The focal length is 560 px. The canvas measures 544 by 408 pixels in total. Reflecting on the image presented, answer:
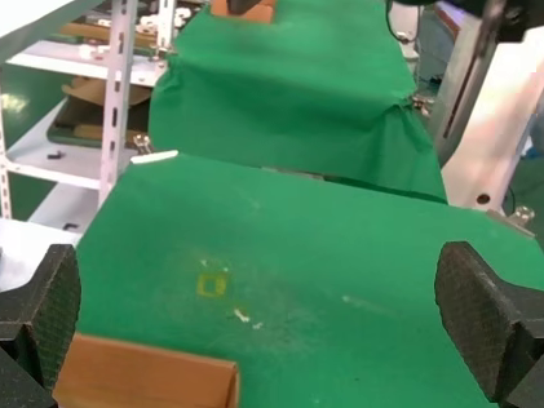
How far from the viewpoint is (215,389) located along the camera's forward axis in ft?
1.543

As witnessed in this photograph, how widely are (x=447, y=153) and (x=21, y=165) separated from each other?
135.3 cm

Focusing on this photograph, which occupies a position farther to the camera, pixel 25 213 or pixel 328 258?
pixel 25 213

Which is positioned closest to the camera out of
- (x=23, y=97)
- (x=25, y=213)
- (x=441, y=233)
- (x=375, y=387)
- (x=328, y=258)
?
(x=375, y=387)

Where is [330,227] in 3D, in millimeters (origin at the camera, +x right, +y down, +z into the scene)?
(76, 33, 770)

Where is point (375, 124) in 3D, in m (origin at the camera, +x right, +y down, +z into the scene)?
(0.239, -0.186, 1.363)

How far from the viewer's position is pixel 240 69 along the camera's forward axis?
52.10 inches

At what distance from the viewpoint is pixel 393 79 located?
1.438m

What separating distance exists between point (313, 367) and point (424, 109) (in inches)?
36.72

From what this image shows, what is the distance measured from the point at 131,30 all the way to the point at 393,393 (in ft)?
1.698

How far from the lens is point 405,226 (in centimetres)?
81.2

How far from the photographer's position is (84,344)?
45.2 cm

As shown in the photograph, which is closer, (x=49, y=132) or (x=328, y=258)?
(x=328, y=258)

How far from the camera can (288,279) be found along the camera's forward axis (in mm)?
662

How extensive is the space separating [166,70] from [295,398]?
3.235ft

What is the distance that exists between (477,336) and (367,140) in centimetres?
127.0

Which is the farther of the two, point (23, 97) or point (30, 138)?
point (23, 97)

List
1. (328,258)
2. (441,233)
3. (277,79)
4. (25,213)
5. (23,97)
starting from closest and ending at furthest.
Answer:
(328,258), (441,233), (277,79), (25,213), (23,97)

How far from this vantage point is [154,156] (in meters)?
0.836

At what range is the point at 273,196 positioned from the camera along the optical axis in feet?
2.662

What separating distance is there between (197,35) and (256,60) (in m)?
0.194

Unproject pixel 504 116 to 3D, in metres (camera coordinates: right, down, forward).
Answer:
(0.728, -0.274, 1.864)

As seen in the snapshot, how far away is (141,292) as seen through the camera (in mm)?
597
